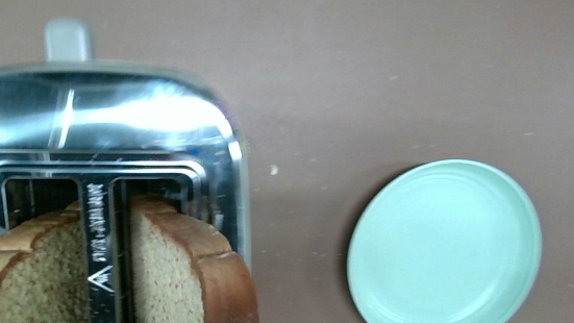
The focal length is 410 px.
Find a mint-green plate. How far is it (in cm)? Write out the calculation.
Pixel: (444, 251)
Edges: (348, 255), (540, 255)
Size in the image = 540 − 348 = 192 px
Real size ≈ 20.1 cm
Distance = focal length × real size ÷ size in the image = 410 × 20.1 ÷ 192 = 42.9 cm
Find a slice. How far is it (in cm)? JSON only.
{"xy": [16, 316], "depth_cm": 18.1}
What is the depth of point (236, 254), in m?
0.143
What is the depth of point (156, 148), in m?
0.200
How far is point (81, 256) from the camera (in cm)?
23.5
